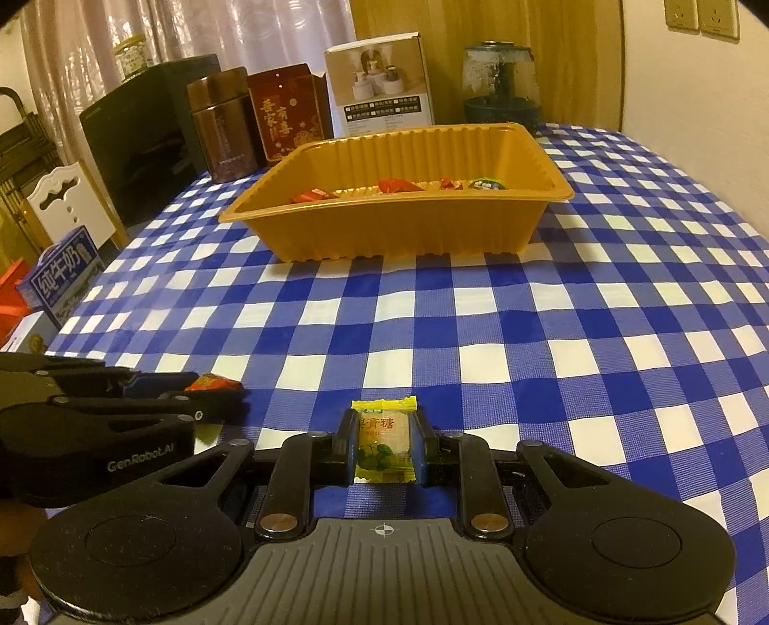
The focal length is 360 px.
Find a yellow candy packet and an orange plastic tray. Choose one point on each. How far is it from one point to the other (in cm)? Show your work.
Yellow candy packet: at (383, 458), depth ~ 12.7 cm
Orange plastic tray: at (366, 222), depth ~ 26.3 cm
Difference in the image plane ~ 13.0 cm
Depth difference = 26.3 - 12.7 = 13.6 cm
Distance = sqrt(difference in the image plane**2 + depth difference**2) = sqrt(13.0**2 + 13.6**2) = 18.8 cm
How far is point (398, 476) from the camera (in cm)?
12.9
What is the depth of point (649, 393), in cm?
16.3
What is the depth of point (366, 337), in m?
0.233
